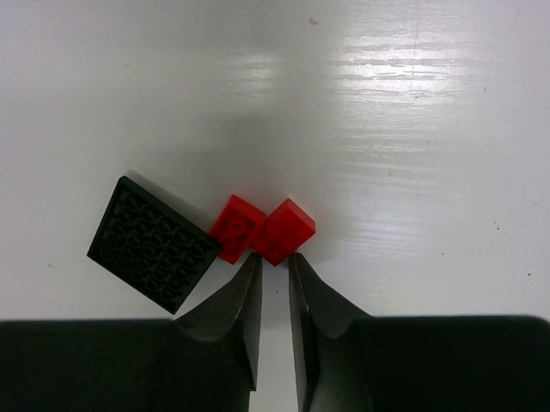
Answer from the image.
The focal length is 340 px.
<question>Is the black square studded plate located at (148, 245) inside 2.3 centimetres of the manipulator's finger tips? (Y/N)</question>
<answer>N.</answer>
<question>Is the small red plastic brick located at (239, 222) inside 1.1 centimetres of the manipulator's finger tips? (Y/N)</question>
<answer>N.</answer>
